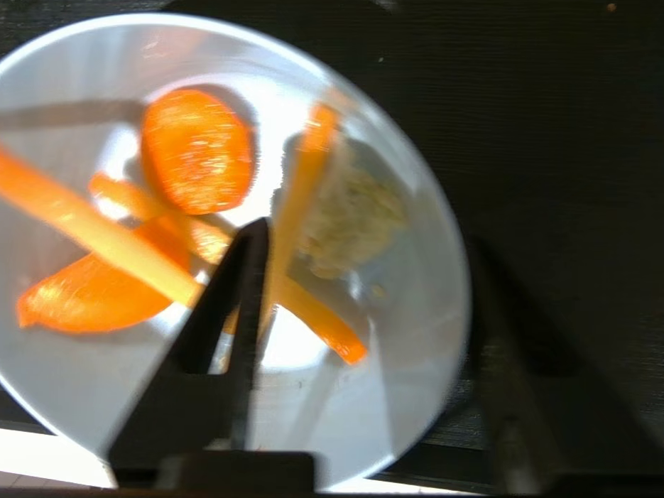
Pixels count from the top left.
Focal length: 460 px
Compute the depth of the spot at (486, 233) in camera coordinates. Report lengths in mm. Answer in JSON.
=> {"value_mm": 131}
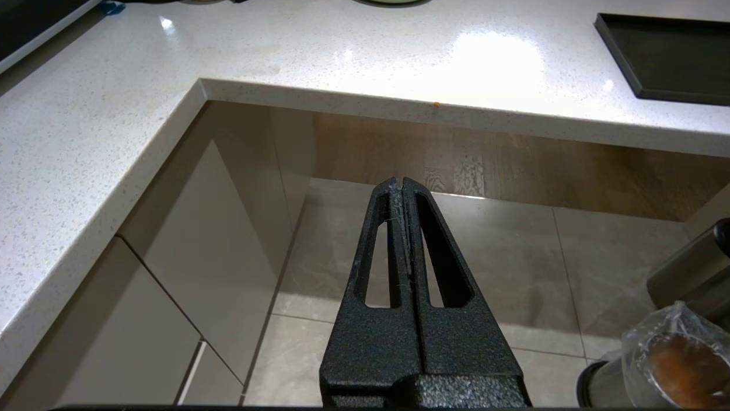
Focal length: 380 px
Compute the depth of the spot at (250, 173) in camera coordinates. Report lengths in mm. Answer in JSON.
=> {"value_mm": 837}
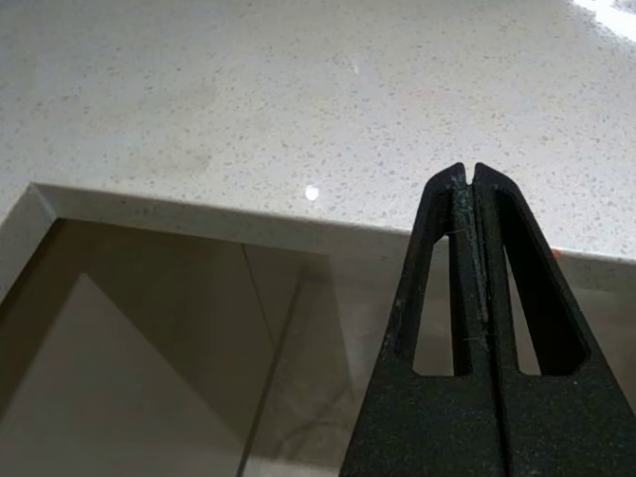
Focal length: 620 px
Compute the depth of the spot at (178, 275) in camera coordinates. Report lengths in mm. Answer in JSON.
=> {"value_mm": 722}
